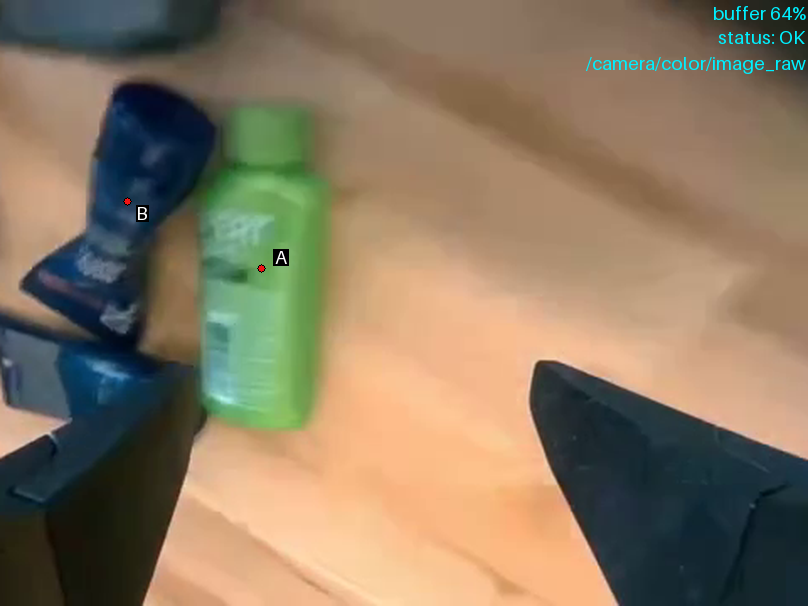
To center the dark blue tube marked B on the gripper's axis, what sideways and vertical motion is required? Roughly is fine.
left: 3 in, up: 1 in
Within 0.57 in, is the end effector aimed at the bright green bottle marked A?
no
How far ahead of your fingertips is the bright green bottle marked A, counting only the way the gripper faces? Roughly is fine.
around 2 in
